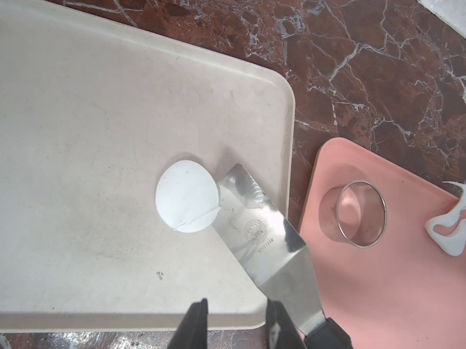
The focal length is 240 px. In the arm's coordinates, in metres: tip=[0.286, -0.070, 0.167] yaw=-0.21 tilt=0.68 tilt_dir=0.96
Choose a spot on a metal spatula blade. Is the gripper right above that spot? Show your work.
Metal spatula blade: at (259, 226)
Going straight down, the gripper lands at: (190, 256)
Gap right in the image ≈ 0.055 m
Gap up in the image ≈ 0.029 m
Image right, in the arm's axes = (cos(yaw), sin(yaw)) = (cos(-0.21), sin(-0.21)) = (0.978, -0.208)
Image up, in the arm's axes = (-sin(yaw), cos(yaw)) = (0.208, 0.978)
Move = gap right × image right + gap up × image up = 0.055 × (0.978, -0.208) + 0.029 × (0.208, 0.978) = (0.060, 0.017) m
New position = tip + move = (0.286, -0.070) + (0.060, 0.017) = (0.346, -0.053) m
Length of the move = √(0.060² + 0.017²) = 0.062 m
Lined up (within 0.02 m)? 0.062 ≥ 0.02, so no
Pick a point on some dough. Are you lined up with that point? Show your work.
Dough: at (451, 244)
Going straight down, the gripper lands at: (190, 256)
Gap right in the image ≈ 0.369 m
Gap up in the image ≈ 0.000 m
Image right, in the arm's axes = (cos(yaw), sin(yaw)) = (cos(-0.21), sin(-0.21)) = (0.978, -0.208)
Image up, in the arm's axes = (-sin(yaw), cos(yaw)) = (0.208, 0.978)
Move = gap right × image right + gap up × image up = 0.369 × (0.978, -0.208) + 0.000 × (0.208, 0.978) = (0.361, -0.077) m
New position = tip + move = (0.286, -0.070) + (0.361, -0.077) = (0.647, -0.147) m
Length of the move = √(0.361² + (-0.077)²) = 0.369 m
Lined up (within 0.02 m)? 0.369 ≥ 0.02, so no
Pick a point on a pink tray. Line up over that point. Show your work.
Pink tray: at (411, 317)
Going straight down, the gripper lands at: (190, 256)
Gap right in the image ≈ 0.291 m
Gap up in the image ≈ -0.087 m
Image right, in the arm's axes = (cos(yaw), sin(yaw)) = (cos(-0.21), sin(-0.21)) = (0.978, -0.208)
Image up, in the arm's axes = (-sin(yaw), cos(yaw)) = (0.208, 0.978)
Move = gap right × image right + gap up × image up = 0.291 × (0.978, -0.208) + (-0.087) × (0.208, 0.978) = (0.267, -0.146) m
New position = tip + move = (0.286, -0.070) + (0.267, -0.146) = (0.553, -0.216) m
Length of the move = √(0.267² + (-0.146)²) = 0.304 m
Already lined up (within 0.02 m)? 0.304 ≥ 0.02, so no
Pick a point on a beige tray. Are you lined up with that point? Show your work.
Beige tray: at (46, 117)
Going straight down, the gripper lands at: (190, 256)
Gap right in the image ≈ -0.135 m
Gap up in the image ≈ 0.123 m
Image right, in the arm's axes = (cos(yaw), sin(yaw)) = (cos(-0.21), sin(-0.21)) = (0.978, -0.208)
Image up, in the arm's axes = (-sin(yaw), cos(yaw)) = (0.208, 0.978)
Move = gap right × image right + gap up × image up = -0.135 × (0.978, -0.208) + 0.123 × (0.208, 0.978) = (-0.106, 0.148) m
New position = tip + move = (0.286, -0.070) + (-0.106, 0.148) = (0.180, 0.078) m
Length of the move = √((-0.106)² + 0.148²) = 0.182 m
Lined up (within 0.02 m)? 0.182 ≥ 0.02, so no
